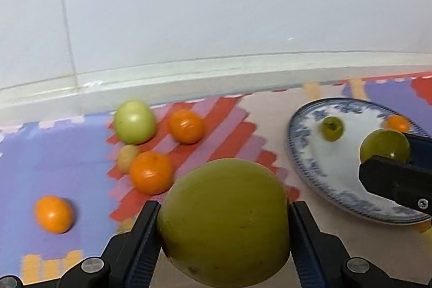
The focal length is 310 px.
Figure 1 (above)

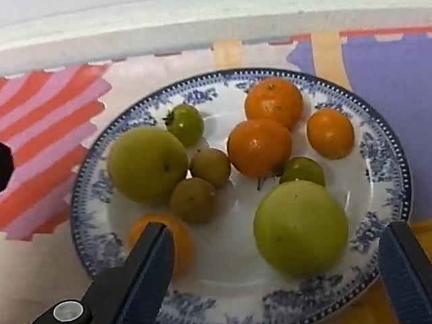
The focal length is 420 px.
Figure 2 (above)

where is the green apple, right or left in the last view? Right.
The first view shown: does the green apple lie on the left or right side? Left.
